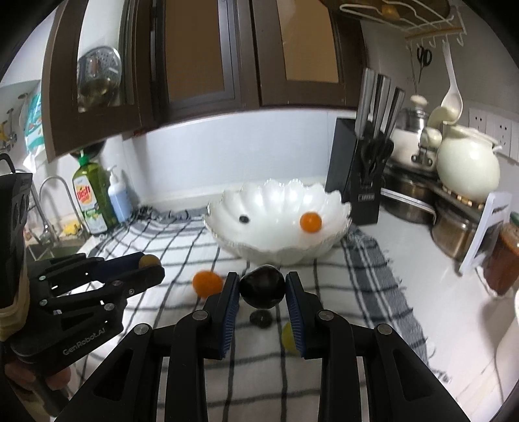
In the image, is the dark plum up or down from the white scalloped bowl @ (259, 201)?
down

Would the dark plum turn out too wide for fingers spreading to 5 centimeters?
nope

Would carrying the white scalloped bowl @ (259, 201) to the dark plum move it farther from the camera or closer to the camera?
closer

